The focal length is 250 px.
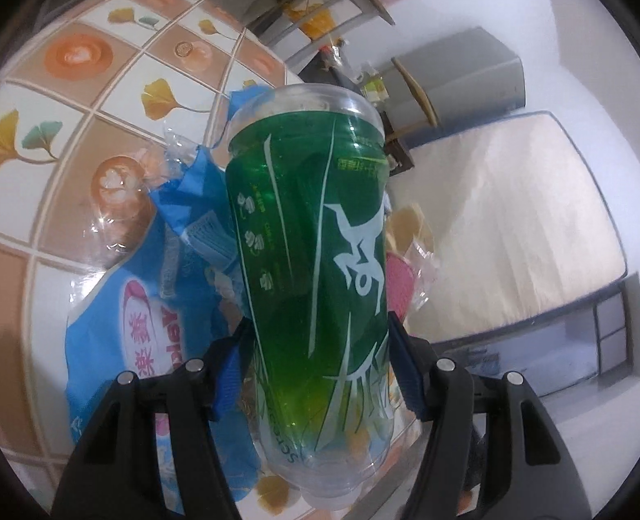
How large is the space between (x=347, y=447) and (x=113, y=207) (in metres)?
0.17

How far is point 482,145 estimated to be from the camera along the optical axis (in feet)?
4.87

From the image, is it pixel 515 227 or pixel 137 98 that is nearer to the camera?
pixel 137 98

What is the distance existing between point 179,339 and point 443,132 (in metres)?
2.20

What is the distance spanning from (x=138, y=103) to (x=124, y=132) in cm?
3.4

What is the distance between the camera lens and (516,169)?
4.329 ft

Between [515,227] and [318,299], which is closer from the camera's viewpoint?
[318,299]

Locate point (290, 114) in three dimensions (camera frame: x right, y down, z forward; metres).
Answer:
(-0.011, -0.054, 0.083)

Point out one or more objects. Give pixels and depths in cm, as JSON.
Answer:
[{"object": "blue wrapper", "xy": [157, 312], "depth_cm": 11.3}, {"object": "green plastic bottle", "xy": [316, 255], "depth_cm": 8.6}]

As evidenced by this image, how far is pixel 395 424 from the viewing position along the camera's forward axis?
0.28m

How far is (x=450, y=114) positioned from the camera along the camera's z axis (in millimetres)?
1578

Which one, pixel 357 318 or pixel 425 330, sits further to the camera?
pixel 425 330

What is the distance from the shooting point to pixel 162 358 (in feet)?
0.35

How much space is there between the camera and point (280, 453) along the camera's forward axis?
0.09 m

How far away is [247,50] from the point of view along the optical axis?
0.869 feet

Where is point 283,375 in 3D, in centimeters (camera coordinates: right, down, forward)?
(-1.4, 4.5, 9.0)

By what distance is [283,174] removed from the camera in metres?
0.08

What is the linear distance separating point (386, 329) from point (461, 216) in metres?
1.70
